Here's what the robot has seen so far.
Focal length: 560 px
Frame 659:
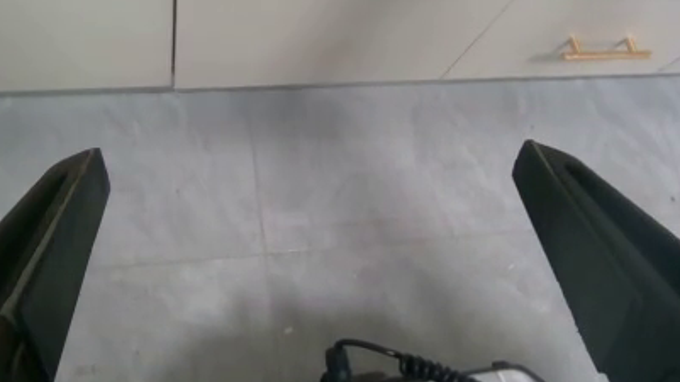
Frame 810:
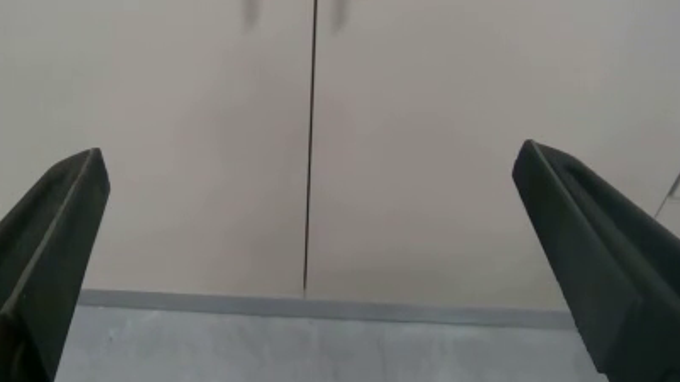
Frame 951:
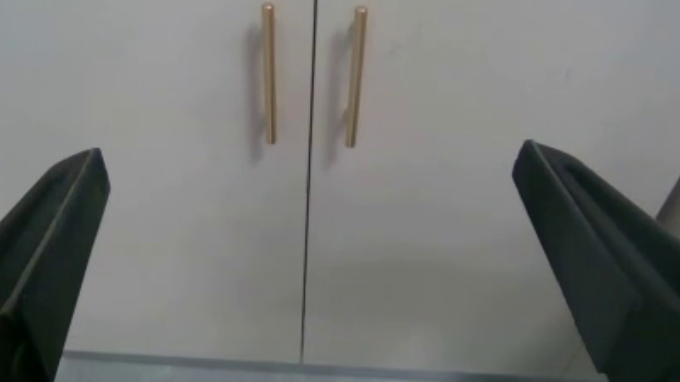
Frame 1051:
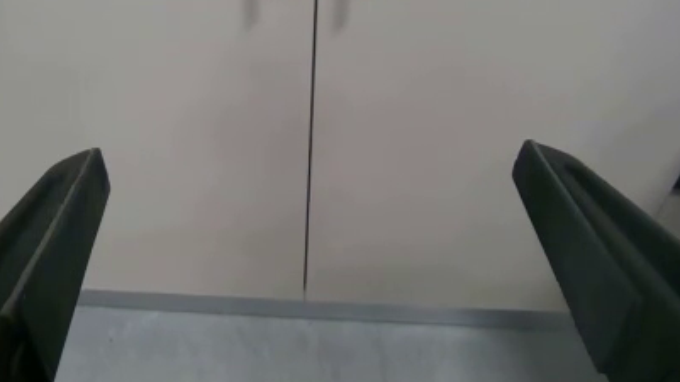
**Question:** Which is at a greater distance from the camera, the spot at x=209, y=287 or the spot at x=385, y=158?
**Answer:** spot at x=209, y=287

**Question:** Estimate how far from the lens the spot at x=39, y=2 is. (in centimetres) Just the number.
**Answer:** 48.1

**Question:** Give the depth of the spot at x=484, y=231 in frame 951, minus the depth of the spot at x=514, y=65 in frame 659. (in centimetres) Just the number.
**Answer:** -20.2

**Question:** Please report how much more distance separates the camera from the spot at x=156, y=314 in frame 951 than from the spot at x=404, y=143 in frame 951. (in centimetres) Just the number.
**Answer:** 18.9

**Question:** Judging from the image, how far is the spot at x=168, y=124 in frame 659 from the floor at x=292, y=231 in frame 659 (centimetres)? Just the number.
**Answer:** 25.3

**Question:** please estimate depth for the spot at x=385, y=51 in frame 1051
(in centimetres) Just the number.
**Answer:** 52.8

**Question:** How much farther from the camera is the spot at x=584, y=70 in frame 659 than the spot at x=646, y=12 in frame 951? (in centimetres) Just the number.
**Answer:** 45.0

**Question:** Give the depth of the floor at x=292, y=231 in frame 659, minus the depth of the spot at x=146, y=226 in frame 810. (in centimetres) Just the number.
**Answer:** 14.8

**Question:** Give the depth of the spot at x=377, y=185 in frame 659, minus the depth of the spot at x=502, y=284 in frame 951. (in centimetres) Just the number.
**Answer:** 14.0

